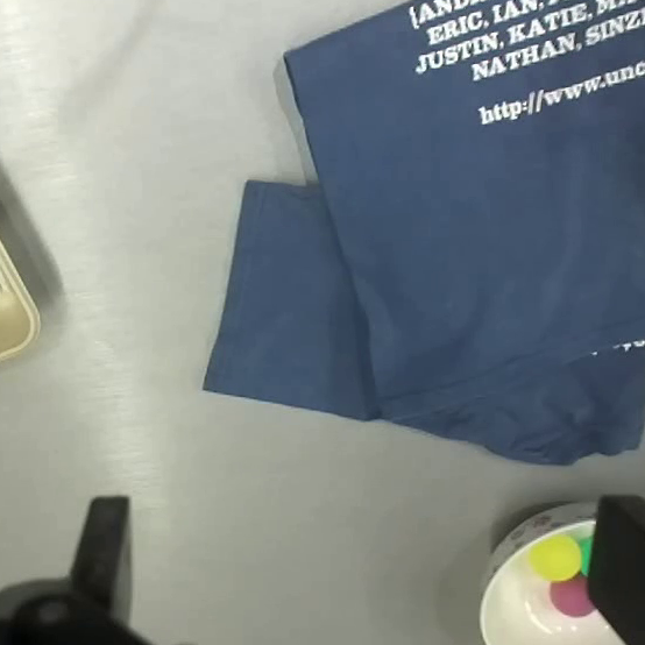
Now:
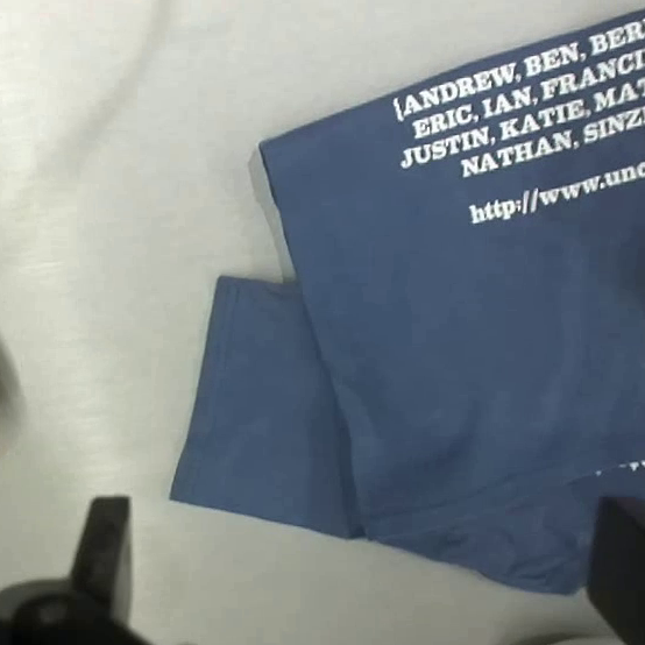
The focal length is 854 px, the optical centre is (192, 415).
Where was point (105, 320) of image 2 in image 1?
[141, 225]
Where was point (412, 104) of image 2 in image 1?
[427, 12]
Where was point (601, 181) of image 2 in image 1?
[601, 80]
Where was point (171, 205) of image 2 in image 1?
[201, 114]
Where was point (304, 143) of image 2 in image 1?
[326, 52]
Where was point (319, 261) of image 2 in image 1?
[340, 164]
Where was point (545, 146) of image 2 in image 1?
[550, 48]
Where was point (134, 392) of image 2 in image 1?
[169, 292]
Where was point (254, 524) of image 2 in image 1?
[280, 411]
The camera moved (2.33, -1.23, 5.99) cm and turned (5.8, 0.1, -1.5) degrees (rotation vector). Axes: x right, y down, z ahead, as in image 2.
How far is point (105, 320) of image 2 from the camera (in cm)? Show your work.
In image 1: (141, 225)
Lens distortion: small
Corrected for the turn = (141, 225) rotated by (-5.8, -0.1, 1.5) degrees = (144, 313)
Disparity in x = 144 - 105 = 39 px
Pixels from centre = 144 - 192 = -48 px
Depth = (focal length * move right - pixels from centre * move ahead) / disparity = (854 * 2.33 - (-48) * 5.99) / 39 = (1989.82 - (-287.52)) / 39 = 2277.34 / 39 = 58.4 cm
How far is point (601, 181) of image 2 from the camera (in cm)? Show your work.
In image 1: (601, 80)
Lens distortion: small
Corrected for the turn = (601, 80) rotated by (-5.8, -0.1, 1.5) degrees = (593, 187)
Disparity in x = 593 - 601 = -8 px, too small to triangulate
Estimated depth: about 52.3 cm
